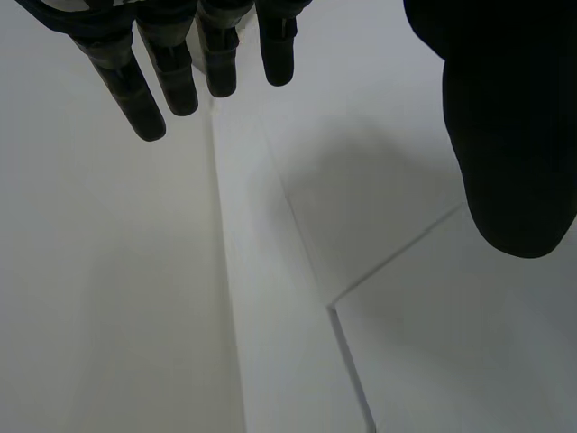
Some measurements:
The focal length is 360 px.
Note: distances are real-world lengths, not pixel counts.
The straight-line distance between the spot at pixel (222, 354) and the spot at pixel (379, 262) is 30.6 cm.
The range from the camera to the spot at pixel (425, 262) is 34.4 cm.
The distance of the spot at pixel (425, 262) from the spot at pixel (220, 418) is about 36.6 cm.
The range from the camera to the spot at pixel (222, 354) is 54.4 cm.
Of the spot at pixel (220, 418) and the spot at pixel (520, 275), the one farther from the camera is the spot at pixel (220, 418).
